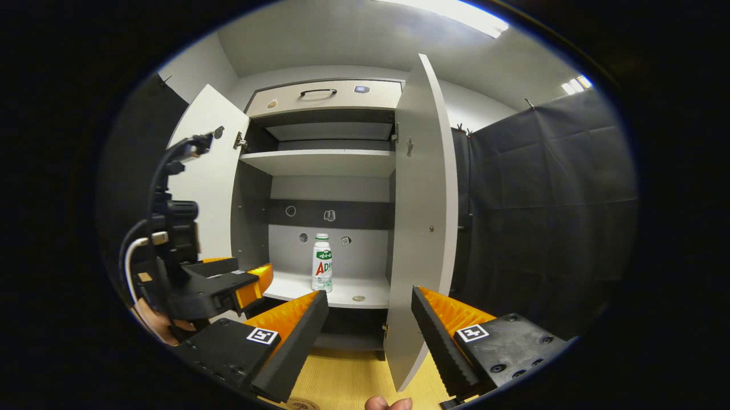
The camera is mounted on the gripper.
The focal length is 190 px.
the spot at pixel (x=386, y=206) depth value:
74 cm
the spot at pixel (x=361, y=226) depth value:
73 cm
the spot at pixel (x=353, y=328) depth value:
55 cm
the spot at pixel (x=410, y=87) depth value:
29 cm
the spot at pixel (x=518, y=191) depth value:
73 cm
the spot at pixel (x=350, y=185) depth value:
74 cm
